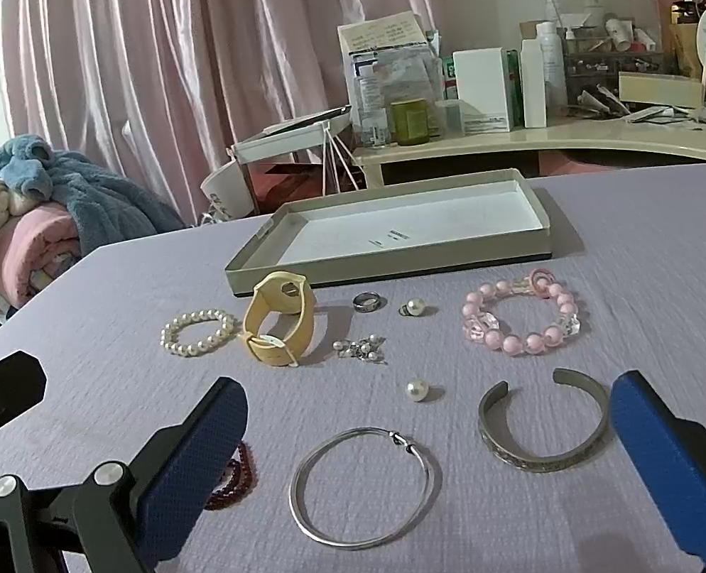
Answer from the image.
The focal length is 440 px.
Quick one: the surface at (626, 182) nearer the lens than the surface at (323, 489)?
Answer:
no
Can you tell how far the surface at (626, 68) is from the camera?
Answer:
The surface at (626, 68) sits about 86.4 centimetres away.
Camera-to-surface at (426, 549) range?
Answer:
I'd estimate 15.9 centimetres.
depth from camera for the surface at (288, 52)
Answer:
Somewhere near 106.3 centimetres.
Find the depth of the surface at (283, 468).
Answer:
22.0 centimetres from the camera.
